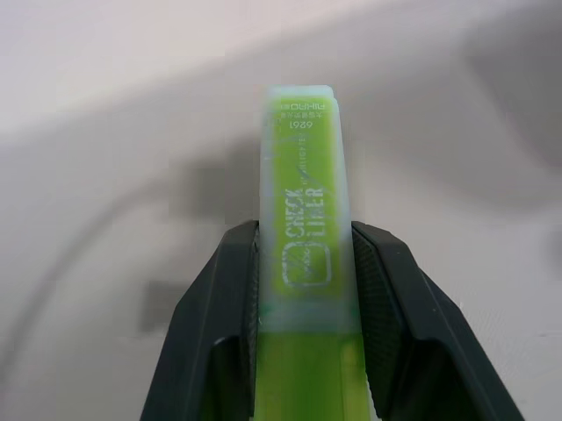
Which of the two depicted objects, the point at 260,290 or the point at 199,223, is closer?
the point at 260,290

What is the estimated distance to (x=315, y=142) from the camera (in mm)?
106

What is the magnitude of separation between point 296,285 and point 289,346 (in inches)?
0.56

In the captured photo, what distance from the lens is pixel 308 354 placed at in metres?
0.08

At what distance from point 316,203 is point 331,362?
0.130 feet

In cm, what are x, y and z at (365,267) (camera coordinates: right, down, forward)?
(2.0, 1.3, 8.0)

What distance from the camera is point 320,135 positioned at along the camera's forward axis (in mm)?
108

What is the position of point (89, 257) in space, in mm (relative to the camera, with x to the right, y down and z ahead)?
(-65, 16, 117)

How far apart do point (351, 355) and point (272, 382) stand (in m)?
0.02

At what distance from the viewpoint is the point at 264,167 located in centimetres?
10.3

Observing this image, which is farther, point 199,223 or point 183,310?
point 199,223

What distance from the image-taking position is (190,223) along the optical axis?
0.12 m

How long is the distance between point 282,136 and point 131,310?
0.231ft

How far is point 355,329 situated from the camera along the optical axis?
0.08m

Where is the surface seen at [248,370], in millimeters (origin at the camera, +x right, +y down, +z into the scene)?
(-6, 30, 66)

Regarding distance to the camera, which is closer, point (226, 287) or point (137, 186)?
point (226, 287)

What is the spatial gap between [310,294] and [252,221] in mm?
27

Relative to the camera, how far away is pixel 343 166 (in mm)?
105

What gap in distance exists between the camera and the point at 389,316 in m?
0.07

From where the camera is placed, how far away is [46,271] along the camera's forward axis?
116mm

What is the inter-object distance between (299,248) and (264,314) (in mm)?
19
